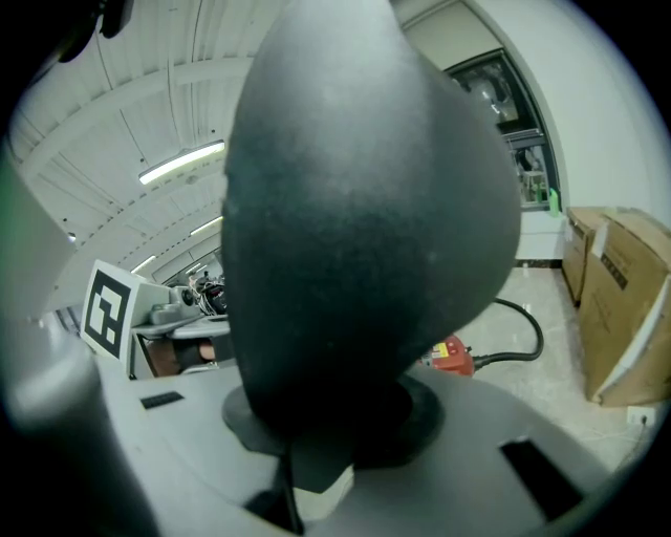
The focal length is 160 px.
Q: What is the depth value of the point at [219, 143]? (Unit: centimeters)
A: approx. 142.4 cm
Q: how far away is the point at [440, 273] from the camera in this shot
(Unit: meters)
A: approx. 0.048 m
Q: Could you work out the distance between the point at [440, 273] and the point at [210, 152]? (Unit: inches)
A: approx. 105.4 in
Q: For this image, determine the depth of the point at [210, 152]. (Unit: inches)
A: approx. 57.2 in
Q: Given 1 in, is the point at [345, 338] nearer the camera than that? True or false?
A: false
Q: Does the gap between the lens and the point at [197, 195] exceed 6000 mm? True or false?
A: false
